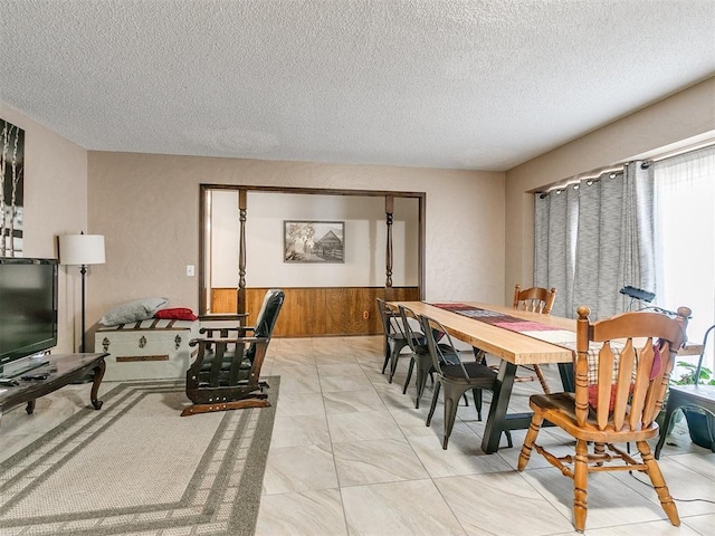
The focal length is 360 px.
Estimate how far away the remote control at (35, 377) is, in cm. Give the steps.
Edge pixels: (21, 378), (49, 375)
Real size parallel to the image plane ~ 17.3 cm
Size in pixels = sqrt((49 - 21)**2 + (378 - 375)**2) = 28 px
Distance = focal length * real size / size in pixels = 360 * 17.3 / 28 = 222.4 cm
